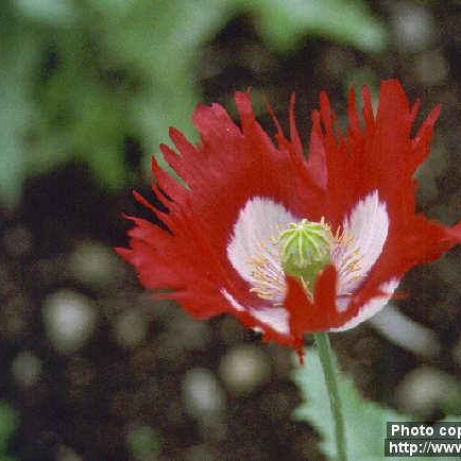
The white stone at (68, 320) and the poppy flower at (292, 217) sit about 24.7 cm from each other.
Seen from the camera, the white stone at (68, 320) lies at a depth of 54.3 cm.
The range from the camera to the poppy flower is 31.8 cm.
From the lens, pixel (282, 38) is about 57.6 cm away.
